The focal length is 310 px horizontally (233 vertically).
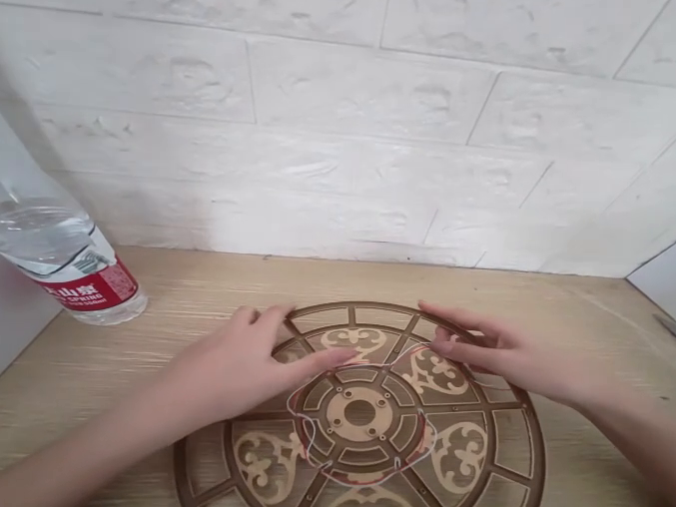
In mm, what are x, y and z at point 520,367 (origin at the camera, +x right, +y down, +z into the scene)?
(129, 106, 201)

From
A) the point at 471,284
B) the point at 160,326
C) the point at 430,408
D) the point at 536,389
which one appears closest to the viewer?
the point at 536,389

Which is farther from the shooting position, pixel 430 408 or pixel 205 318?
pixel 205 318

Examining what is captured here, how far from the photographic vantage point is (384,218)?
1.309 ft

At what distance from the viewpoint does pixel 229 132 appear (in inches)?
13.02

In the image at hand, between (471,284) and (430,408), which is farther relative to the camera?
(471,284)

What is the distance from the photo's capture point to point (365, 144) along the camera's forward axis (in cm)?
33.8

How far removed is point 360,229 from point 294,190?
0.100 metres

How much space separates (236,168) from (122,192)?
142 millimetres

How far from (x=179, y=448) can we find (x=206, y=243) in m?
0.319

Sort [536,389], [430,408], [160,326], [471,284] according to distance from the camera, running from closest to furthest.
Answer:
[536,389], [430,408], [160,326], [471,284]

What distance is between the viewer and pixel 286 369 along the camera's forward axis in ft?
0.659

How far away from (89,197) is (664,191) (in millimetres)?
659

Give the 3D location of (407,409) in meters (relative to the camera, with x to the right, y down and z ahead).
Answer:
(0.054, 0.158, 0.216)

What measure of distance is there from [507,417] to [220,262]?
39.5 cm

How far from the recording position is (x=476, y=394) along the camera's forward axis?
0.222 metres

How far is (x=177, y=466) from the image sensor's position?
0.187 meters

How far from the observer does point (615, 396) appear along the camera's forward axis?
17.3 cm

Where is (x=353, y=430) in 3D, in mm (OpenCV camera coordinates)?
(11, 170, 203)

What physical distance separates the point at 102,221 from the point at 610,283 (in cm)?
70.5

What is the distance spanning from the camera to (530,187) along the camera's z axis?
1.205ft

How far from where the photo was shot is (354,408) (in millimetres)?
217

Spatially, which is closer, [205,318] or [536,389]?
[536,389]
